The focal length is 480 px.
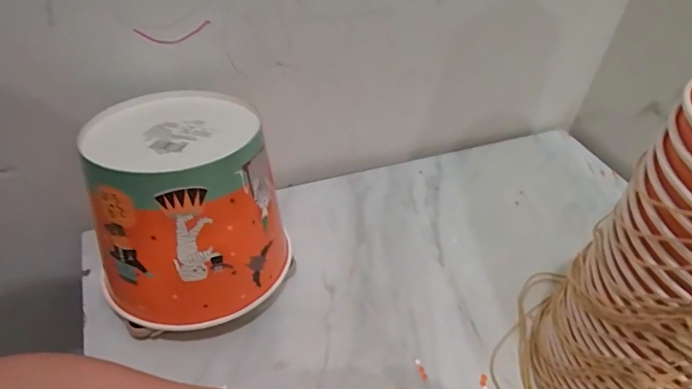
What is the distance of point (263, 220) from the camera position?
379mm

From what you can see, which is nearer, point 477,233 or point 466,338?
point 466,338

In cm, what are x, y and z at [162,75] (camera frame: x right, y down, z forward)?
(-16.1, -10.5, 41.9)

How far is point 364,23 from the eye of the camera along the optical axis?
17.79 inches

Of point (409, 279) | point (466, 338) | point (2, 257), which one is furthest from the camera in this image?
point (2, 257)

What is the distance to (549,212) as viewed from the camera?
531mm

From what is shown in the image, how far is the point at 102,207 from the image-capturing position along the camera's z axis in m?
0.336

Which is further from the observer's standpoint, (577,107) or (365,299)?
(577,107)

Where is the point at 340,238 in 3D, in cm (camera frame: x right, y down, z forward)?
(-0.5, 4.4, 47.6)

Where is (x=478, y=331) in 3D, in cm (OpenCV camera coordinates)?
(11.5, 11.9, 41.4)

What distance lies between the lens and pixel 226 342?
39.5 cm

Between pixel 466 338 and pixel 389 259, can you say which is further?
pixel 389 259

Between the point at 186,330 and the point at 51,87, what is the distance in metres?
0.235

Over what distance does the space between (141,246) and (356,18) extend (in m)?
0.276

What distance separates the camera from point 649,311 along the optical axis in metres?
0.267

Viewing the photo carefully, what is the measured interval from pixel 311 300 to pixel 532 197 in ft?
0.951

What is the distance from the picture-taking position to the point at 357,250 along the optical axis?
0.470m

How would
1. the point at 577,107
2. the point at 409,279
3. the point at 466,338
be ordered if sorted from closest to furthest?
the point at 466,338 → the point at 409,279 → the point at 577,107

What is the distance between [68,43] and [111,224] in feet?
0.533

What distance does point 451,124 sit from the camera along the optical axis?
591 mm

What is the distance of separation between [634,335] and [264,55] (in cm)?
35.6

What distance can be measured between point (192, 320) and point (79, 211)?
0.206 meters

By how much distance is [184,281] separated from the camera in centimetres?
35.7
